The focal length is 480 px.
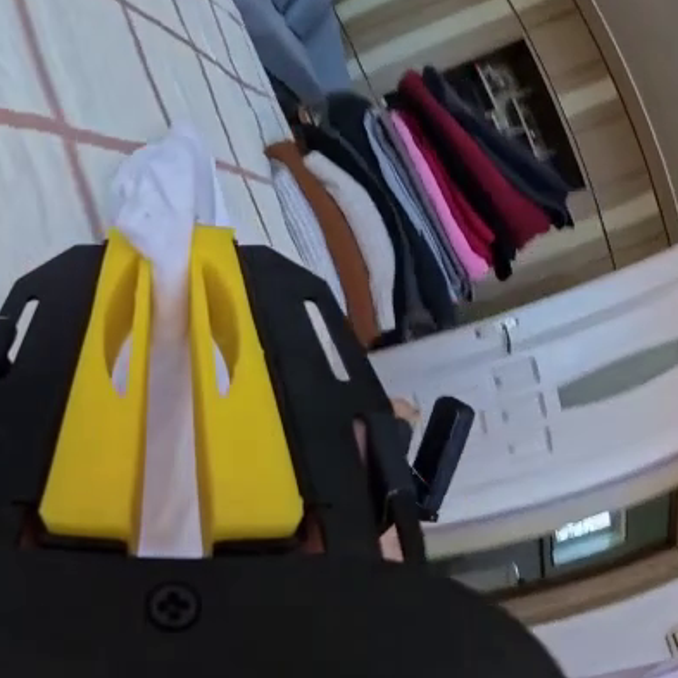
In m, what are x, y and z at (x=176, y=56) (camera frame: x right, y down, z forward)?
(-0.179, -0.341, 0.497)

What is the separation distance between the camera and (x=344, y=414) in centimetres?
8.6

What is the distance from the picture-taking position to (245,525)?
0.07m

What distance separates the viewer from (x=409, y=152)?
2.286 feet

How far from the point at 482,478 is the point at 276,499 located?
243.7cm

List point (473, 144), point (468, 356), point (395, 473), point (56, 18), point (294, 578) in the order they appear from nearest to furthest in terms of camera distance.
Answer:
point (294, 578), point (395, 473), point (56, 18), point (473, 144), point (468, 356)

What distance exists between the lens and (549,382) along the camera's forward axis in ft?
7.32

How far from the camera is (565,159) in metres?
3.45

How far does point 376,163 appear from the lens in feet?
2.34

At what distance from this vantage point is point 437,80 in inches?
26.96

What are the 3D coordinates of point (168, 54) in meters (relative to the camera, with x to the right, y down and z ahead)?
(-0.182, -0.330, 0.474)

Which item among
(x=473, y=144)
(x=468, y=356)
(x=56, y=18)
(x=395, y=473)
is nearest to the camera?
(x=395, y=473)

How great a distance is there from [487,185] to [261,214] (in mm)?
334

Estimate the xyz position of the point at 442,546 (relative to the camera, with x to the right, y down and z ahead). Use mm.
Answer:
(567, 1023, 2417)

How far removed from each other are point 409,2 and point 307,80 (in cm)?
125.7

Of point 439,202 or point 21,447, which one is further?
point 439,202

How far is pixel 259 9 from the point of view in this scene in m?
1.87

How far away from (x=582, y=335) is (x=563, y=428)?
415mm

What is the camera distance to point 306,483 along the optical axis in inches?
2.96

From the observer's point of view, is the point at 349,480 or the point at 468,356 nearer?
the point at 349,480

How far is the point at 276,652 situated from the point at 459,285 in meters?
0.76

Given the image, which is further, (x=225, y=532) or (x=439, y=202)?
(x=439, y=202)

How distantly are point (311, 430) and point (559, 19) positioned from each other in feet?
13.87
